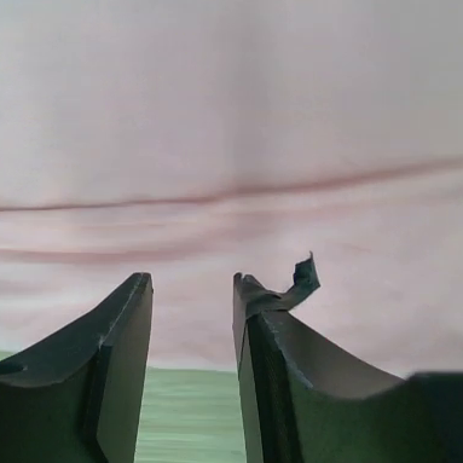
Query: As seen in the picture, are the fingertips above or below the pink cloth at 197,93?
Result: below
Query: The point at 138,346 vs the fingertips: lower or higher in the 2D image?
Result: lower
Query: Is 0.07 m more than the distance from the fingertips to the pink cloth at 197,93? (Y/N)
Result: N
